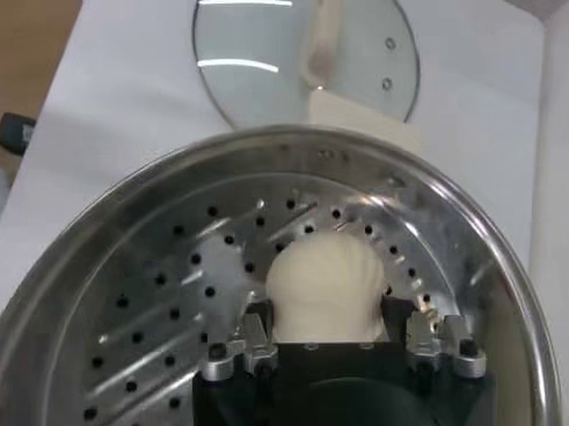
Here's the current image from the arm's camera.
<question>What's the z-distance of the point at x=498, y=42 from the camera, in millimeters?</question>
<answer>I'd say 536 millimeters.</answer>
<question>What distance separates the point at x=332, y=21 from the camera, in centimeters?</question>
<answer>39.7 centimeters from the camera.</answer>
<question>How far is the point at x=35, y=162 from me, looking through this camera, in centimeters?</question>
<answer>The depth is 38.2 centimeters.</answer>
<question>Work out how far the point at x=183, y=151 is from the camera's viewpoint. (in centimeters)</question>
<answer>Its depth is about 22.0 centimeters.</answer>
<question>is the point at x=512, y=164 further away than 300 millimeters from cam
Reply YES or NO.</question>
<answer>YES</answer>
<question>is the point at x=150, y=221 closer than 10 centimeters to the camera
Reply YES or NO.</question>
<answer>NO</answer>
